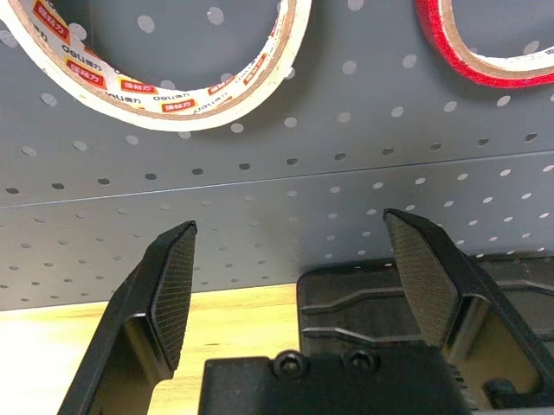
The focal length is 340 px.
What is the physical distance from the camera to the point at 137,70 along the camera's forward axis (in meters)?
0.156

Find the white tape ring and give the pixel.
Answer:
(165, 83)

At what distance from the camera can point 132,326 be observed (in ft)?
0.259

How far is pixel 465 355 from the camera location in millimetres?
85

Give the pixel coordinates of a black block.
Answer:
[362, 309]
